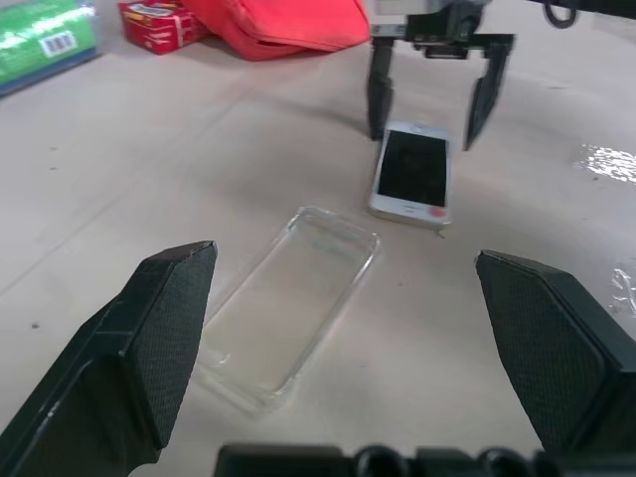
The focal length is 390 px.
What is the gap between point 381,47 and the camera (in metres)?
0.299

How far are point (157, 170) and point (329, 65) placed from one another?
0.723ft

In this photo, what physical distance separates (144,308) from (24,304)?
190mm

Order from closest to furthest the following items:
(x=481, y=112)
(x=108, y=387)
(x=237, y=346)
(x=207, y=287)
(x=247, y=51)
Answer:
1. (x=108, y=387)
2. (x=207, y=287)
3. (x=237, y=346)
4. (x=481, y=112)
5. (x=247, y=51)

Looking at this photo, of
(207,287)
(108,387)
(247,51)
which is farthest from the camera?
(247,51)

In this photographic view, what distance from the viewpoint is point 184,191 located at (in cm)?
26.8

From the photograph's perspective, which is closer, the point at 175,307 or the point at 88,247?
the point at 175,307

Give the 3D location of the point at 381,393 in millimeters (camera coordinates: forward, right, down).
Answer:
(178, 29, 70)

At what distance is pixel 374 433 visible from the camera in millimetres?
165

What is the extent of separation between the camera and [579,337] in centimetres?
6.4

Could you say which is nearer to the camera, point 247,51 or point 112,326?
point 112,326

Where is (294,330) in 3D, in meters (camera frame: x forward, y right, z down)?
(0.200, -0.012, 0.046)

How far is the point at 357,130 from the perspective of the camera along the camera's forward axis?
1.070 ft

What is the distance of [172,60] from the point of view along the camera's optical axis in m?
0.403

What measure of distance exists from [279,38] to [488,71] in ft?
0.663

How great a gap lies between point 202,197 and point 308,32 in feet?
0.780

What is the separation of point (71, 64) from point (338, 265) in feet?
1.104

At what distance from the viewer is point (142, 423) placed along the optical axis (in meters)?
0.067

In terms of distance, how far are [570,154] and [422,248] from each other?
0.185 meters

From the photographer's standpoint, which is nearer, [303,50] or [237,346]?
[237,346]

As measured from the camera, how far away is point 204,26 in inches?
16.27

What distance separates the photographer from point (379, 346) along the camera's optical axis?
19.5 cm

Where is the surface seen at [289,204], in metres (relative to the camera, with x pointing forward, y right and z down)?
(0.262, -0.019, -0.024)
